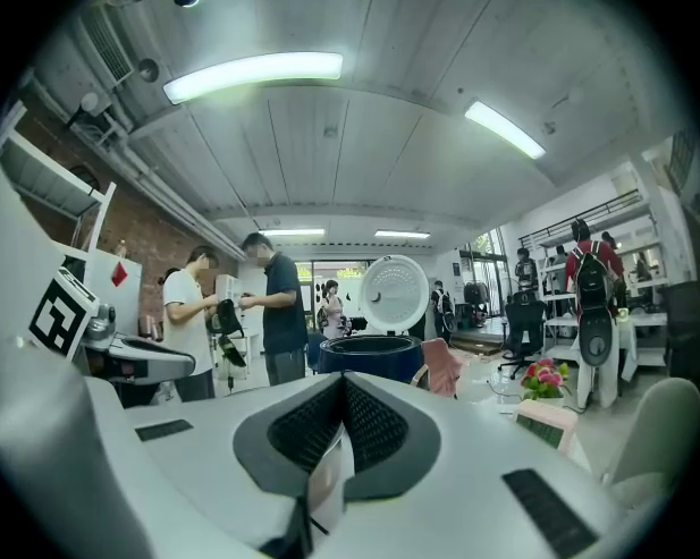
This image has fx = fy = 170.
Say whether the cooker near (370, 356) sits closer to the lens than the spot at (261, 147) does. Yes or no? yes
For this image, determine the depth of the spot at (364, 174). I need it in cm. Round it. The spot at (364, 174) sits about 210cm away.
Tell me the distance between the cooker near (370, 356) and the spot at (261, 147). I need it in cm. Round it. Approximately 223cm.
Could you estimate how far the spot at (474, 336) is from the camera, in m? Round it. About 3.22m.
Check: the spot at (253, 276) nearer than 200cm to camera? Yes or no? no
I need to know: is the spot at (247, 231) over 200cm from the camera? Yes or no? yes
